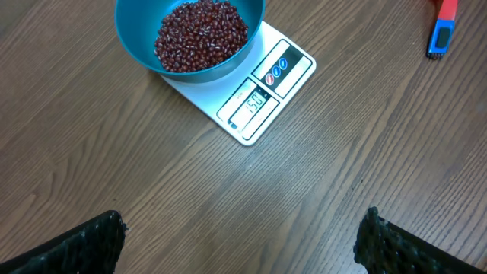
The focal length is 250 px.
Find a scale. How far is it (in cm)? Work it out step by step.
Position in the image: (242, 99)
Opposite edges: (206, 113), (275, 30)
Span in the image = √((275 − 206)² + (113 − 30)²) = 108 px
True span ≈ 15.1 cm
Distance from the camera = focal length × true span ÷ span in the image = 250 × 15.1 ÷ 108 = 35.0 cm
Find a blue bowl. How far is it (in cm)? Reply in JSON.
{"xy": [141, 14], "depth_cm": 30.2}
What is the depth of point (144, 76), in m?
0.37
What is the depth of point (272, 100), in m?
0.33
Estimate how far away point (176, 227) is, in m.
0.32
